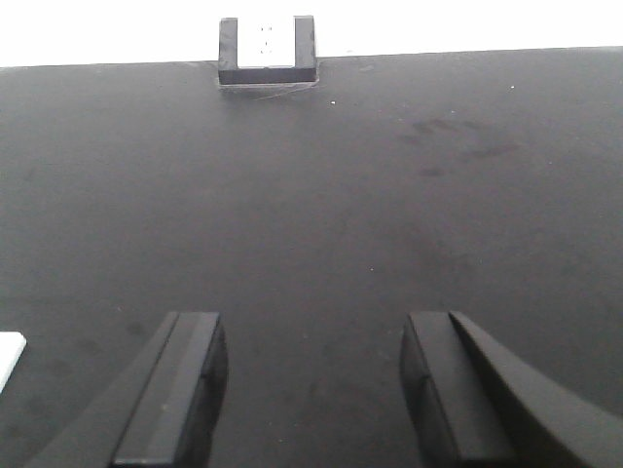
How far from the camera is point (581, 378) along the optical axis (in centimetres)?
35.6

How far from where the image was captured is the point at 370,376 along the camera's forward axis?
0.36 m

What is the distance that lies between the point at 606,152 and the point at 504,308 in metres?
0.28

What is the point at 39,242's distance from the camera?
0.48 metres

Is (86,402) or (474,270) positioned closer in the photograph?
(86,402)

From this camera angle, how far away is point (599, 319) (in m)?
0.39

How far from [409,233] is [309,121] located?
0.24m

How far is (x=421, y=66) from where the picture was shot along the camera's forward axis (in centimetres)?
74.8

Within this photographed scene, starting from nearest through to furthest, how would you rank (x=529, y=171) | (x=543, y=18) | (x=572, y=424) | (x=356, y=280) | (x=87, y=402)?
1. (x=572, y=424)
2. (x=87, y=402)
3. (x=356, y=280)
4. (x=529, y=171)
5. (x=543, y=18)

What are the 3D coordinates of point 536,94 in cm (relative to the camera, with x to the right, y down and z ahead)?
(31.1, -17.1, 67.2)

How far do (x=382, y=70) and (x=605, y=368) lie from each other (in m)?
0.52

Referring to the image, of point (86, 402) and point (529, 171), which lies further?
point (529, 171)

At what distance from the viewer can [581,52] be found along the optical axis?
76.4 centimetres

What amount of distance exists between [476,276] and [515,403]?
370mm

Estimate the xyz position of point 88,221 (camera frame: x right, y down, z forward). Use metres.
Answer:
(-0.234, 0.004, 0.506)

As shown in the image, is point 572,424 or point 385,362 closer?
point 572,424

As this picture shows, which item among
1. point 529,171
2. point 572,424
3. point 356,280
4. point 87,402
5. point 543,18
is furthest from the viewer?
point 543,18

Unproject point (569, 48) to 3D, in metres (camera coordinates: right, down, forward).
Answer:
(0.411, -0.271, 0.776)

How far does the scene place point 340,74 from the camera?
73.9 cm

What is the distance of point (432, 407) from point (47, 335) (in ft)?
1.31

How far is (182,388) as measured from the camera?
87 millimetres

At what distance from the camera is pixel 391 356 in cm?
37.5

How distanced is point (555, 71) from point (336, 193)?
1.409 ft
